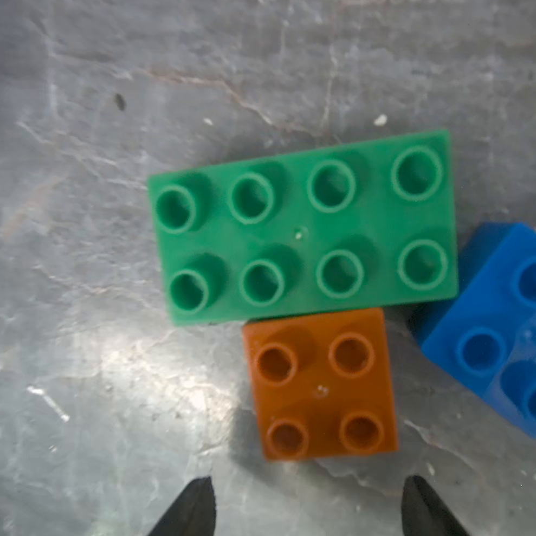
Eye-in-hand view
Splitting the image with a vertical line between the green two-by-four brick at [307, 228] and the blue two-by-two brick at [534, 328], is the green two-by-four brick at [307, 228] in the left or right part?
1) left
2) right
1
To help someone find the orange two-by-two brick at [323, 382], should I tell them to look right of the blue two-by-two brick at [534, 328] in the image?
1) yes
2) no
2
